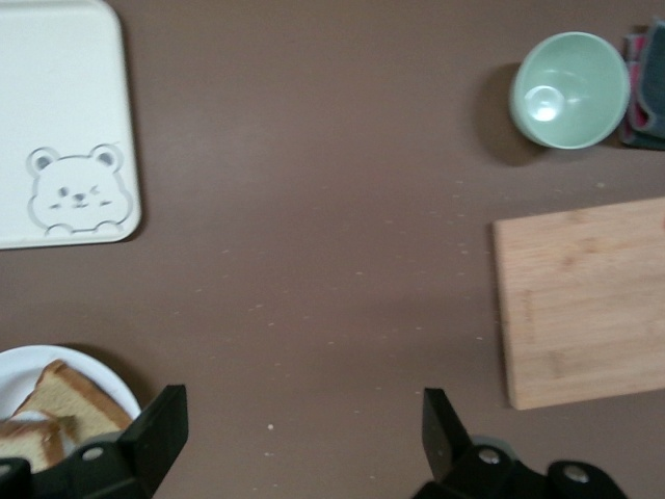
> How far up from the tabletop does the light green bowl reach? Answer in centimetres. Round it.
Its top is 5 centimeters up.
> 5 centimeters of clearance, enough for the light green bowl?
no
